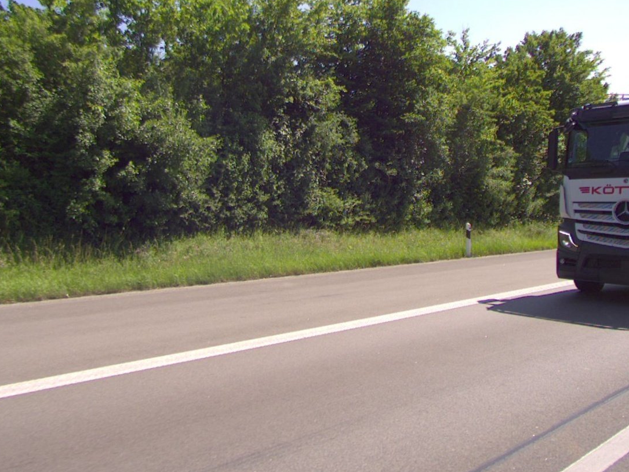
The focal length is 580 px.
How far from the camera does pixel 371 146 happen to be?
22.0 m

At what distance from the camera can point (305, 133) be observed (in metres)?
18.6

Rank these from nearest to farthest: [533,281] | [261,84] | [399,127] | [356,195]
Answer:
[533,281] < [261,84] < [356,195] < [399,127]

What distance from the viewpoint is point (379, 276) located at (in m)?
12.5

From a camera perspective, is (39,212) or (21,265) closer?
(21,265)

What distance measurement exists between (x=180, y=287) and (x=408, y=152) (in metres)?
14.3

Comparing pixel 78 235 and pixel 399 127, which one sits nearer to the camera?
pixel 78 235

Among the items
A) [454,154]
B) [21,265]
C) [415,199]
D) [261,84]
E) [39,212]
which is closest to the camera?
[21,265]

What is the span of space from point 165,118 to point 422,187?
12.4m

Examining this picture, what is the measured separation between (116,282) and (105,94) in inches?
207

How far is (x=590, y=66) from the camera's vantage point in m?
33.7

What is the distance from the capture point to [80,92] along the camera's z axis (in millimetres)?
12865

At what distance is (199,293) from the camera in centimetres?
992

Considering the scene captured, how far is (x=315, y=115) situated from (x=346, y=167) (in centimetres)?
223

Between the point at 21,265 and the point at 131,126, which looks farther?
the point at 131,126

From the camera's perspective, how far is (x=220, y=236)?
15671mm

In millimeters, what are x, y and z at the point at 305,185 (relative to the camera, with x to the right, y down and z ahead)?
(-289, -1520, 18029)

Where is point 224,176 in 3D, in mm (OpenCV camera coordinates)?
(-2635, -1673, 16638)

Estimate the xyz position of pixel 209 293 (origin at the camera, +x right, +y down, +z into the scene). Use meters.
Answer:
(-1.84, 0.96, 9.98)

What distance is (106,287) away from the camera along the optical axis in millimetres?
10074

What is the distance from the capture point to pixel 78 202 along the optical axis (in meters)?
12.4

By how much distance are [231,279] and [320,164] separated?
28.0 feet

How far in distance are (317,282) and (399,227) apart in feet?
34.5
